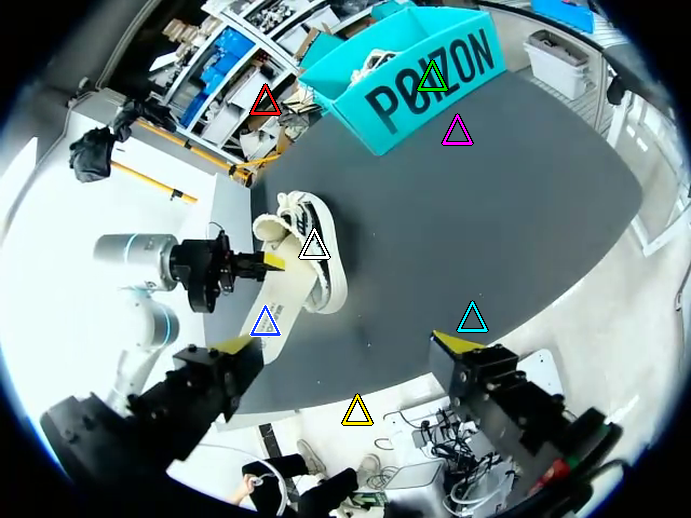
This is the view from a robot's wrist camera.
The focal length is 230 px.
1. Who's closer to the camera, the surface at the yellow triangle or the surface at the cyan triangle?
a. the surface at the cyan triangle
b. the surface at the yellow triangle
a
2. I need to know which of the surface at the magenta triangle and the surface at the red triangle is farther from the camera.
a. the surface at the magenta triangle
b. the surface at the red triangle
b
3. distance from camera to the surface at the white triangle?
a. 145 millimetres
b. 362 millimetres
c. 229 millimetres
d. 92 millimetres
b
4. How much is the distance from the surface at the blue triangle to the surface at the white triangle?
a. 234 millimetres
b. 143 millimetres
b
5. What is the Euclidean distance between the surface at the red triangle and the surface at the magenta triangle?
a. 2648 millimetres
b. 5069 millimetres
a
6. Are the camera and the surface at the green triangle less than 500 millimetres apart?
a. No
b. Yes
b
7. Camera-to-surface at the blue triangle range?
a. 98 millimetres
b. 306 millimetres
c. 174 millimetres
b
